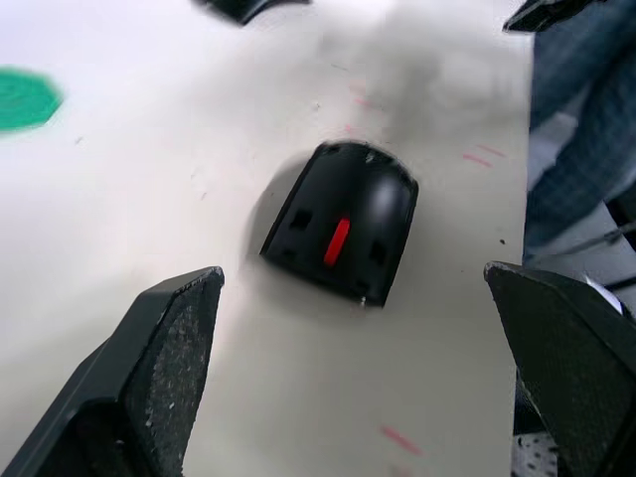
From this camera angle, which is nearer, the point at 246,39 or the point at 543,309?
the point at 543,309

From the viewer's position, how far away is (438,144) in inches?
10.56

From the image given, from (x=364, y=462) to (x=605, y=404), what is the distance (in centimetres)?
9.2

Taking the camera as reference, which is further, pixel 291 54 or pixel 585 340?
pixel 291 54

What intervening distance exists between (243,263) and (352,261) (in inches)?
1.91

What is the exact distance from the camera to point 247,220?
0.623 feet

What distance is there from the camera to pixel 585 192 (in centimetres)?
80.6

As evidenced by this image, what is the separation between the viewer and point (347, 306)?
17.3 cm

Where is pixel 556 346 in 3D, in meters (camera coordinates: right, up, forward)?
(0.046, -0.020, 0.074)

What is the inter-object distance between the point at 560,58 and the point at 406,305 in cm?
78.3

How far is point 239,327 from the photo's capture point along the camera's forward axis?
155mm

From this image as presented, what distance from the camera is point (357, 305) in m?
0.174

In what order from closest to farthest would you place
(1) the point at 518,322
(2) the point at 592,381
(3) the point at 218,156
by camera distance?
(2) the point at 592,381 < (1) the point at 518,322 < (3) the point at 218,156

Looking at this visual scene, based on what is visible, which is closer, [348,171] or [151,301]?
[151,301]

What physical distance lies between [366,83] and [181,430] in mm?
280

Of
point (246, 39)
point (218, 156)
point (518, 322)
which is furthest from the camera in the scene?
point (246, 39)

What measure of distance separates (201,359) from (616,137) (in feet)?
2.964

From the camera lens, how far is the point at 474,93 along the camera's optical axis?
1.080ft

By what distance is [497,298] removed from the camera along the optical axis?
9.8 centimetres

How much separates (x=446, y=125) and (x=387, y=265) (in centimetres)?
16.5

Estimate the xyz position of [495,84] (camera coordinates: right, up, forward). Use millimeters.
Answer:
(161, 141, 351)

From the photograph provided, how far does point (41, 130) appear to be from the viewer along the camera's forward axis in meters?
0.193

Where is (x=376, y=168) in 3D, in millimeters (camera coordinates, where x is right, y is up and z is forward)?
(28, 35, 192)
